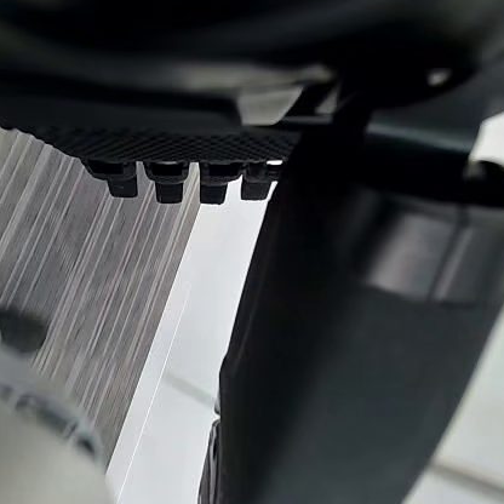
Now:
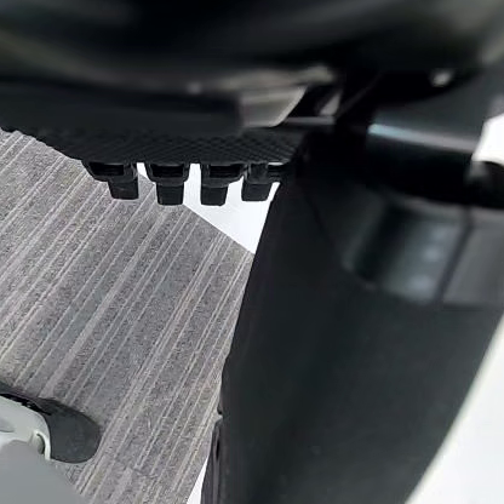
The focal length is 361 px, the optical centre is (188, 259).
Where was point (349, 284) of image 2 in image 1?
on the gripper
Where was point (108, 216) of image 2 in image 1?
hidden
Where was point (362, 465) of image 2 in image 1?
on the gripper
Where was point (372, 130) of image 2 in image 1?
on the gripper
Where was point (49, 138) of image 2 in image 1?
on the gripper
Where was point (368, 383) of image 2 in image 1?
on the gripper
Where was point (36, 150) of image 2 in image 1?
out of view
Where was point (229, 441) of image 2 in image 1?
on the gripper
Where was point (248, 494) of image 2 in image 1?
on the gripper
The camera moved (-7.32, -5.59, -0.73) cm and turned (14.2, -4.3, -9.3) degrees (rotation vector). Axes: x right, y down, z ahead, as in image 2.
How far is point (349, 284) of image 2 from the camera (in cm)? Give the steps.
In image 1: it moves with the camera, so can't triangulate
Depth ≈ 4.5 cm
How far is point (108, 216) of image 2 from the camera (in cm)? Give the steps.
In image 1: hidden, so can't triangulate
Depth ≈ 64.4 cm
